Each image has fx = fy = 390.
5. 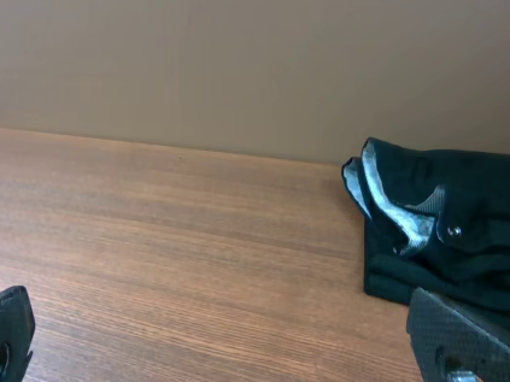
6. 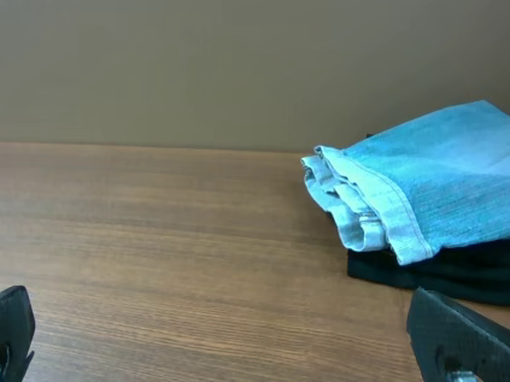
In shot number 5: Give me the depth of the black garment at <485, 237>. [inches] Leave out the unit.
14.4
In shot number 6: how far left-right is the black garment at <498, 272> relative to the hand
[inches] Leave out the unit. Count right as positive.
+9.2
